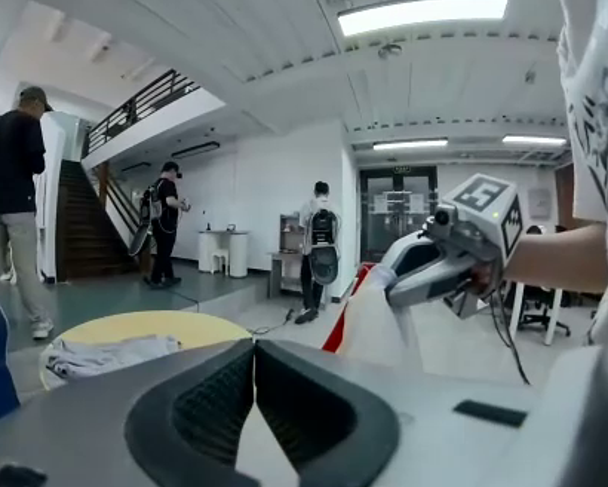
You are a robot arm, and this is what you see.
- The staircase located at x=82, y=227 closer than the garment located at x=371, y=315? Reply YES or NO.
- NO
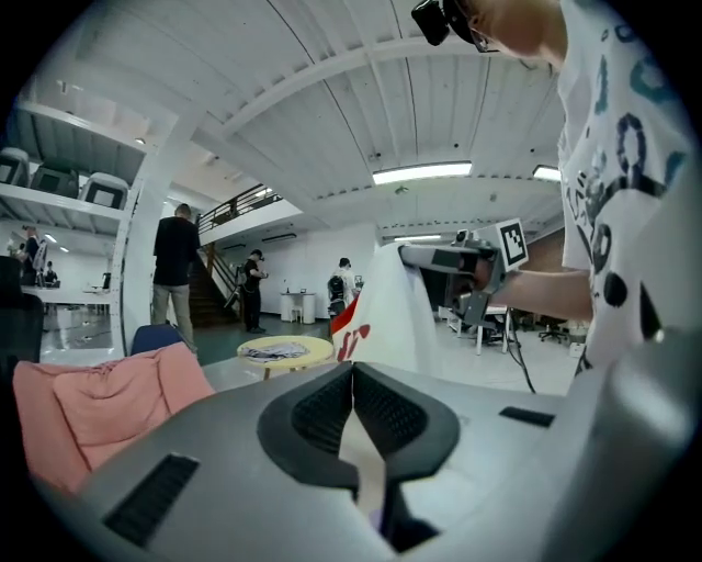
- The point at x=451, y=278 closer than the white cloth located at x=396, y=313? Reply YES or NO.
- NO
